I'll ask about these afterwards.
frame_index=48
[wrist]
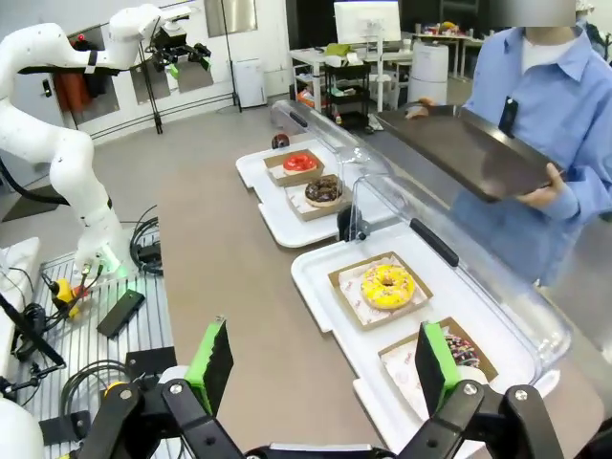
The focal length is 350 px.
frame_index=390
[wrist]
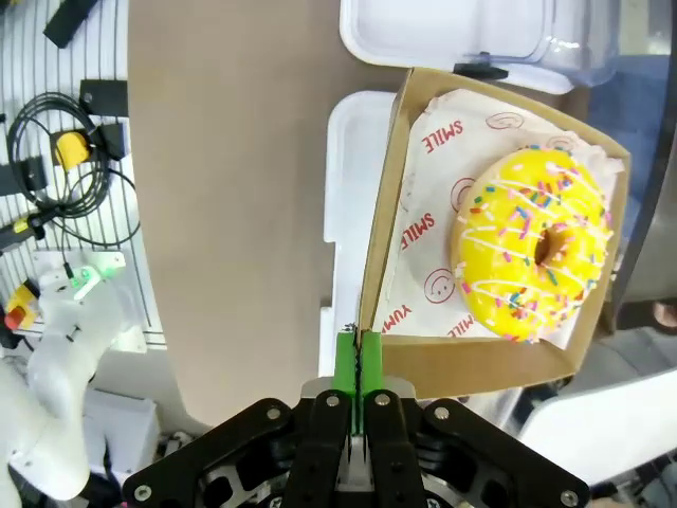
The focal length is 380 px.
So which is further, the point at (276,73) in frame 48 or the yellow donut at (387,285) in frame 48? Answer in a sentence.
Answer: The point at (276,73) in frame 48 is more distant.
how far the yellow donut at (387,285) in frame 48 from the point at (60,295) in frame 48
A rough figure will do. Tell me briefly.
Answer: Around 3 feet, point to point.
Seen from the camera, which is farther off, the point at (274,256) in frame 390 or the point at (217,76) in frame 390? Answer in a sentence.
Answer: The more distant is the point at (274,256) in frame 390.
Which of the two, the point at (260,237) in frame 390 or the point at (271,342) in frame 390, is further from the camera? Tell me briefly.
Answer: Farther: the point at (271,342) in frame 390
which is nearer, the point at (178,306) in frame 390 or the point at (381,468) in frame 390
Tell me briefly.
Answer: The point at (381,468) in frame 390.
